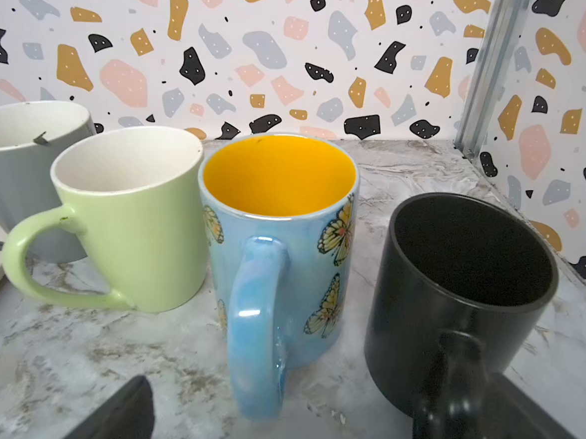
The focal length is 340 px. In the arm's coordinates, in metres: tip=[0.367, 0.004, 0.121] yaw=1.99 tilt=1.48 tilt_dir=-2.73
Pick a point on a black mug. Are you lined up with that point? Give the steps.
Black mug: at (464, 276)
Where the gripper would land if it went straight down: below the image
Gap right in the image ≈ 0.098 m
Gap up in the image ≈ 0.110 m
Image right, in the arm's axes = (cos(yaw), sin(yaw)) = (cos(1.99), sin(1.99)) = (-0.407, 0.913)
Image up, in the arm's axes = (-sin(yaw), cos(yaw)) = (-0.913, -0.407)
Move = gap right × image right + gap up × image up = 0.098 × (-0.407, 0.913) + 0.110 × (-0.913, -0.407) = (-0.140, 0.045) m
Target = tip + move = (0.367, 0.004) + (-0.140, 0.045) = (0.227, 0.049) m
Length of the move = √((-0.140)² + 0.045²) = 0.147 m
Lined up (within 0.02 m)? 0.147 ≥ 0.02, so no
